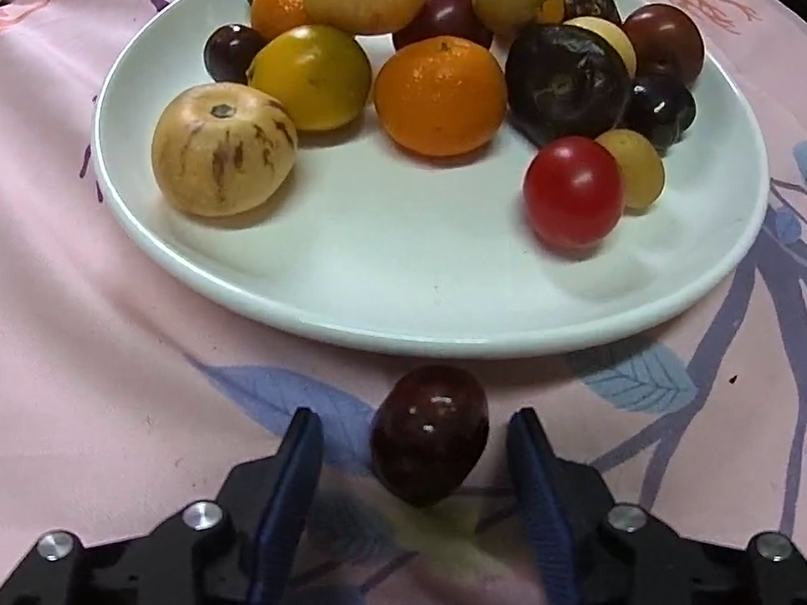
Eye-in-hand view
Question: When the dark plum is pulled away from the striped yellow melon-like fruit located at 224,161, which side of the dark plum goes last, left or right?
Answer: left

Question: As the camera sees it, on which side, left or right, is the striped yellow melon-like fruit located at 224,161 free to be touched without a sideways swipe also catching the dark plum?
Answer: left

Question: One statement says the small red tomato located at 573,190 is right of the image centre; another says it is left. Which should be rejected, the second or the first?
Answer: the second

